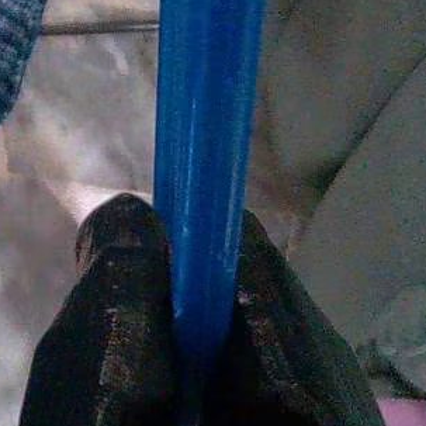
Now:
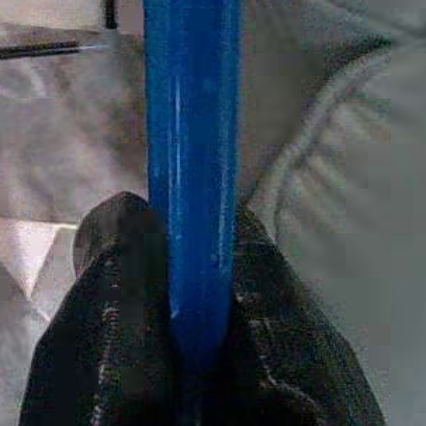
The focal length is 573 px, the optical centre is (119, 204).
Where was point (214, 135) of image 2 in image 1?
on the gripper
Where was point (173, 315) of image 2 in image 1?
on the gripper
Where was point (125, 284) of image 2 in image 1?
on the gripper
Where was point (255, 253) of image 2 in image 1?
on the gripper
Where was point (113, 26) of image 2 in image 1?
hidden
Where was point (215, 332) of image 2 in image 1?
on the gripper
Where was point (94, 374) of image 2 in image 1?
on the gripper
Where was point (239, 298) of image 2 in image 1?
on the gripper
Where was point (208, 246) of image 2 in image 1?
on the gripper
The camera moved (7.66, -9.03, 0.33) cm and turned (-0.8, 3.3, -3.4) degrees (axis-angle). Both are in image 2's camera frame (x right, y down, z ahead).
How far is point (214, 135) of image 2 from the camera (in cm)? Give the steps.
In image 1: it moves with the camera, so can't triangulate
Depth by eye ≈ 6.1 cm
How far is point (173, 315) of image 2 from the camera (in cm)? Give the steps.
In image 1: it moves with the camera, so can't triangulate
Depth by eye ≈ 6.5 cm
